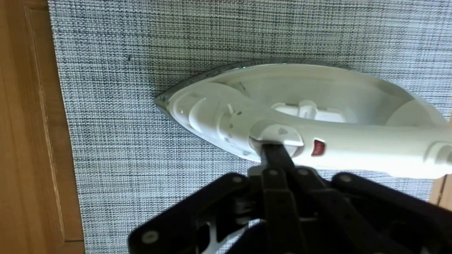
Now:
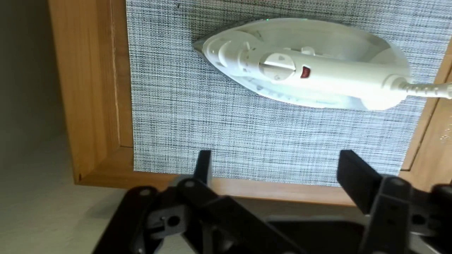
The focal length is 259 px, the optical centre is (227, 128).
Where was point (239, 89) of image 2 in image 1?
[218, 153]
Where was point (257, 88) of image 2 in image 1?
[244, 153]
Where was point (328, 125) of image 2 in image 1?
hidden
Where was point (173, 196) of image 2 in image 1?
on the gripper
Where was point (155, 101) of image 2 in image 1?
[109, 179]
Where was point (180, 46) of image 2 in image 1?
[136, 107]
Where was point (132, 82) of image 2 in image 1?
[75, 158]
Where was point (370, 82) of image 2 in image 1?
[406, 155]
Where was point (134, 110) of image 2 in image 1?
[81, 193]
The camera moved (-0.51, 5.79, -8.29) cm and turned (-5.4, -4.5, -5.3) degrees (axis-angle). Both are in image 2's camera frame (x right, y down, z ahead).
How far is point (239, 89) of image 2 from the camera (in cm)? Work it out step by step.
Same point in image 1: (218, 153)
Lens distortion: small
Corrected for the turn = (218, 153) rotated by (5.4, 4.5, 5.3) degrees = (237, 129)
Disparity in y = 129 - 89 = 40 px
Pixels from centre = 129 - 128 = 1 px
Depth = (focal length * move down - pixels from centre * move ahead) / disparity = (259 * 5.79 - 1 * (-8.29)) / 40 = (1499.61 - (-8.29)) / 40 = 1507.9 / 40 = 37.7 cm
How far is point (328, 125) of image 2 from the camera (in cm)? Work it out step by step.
Same point in image 1: hidden, so can't triangulate
Depth ≈ 40.0 cm
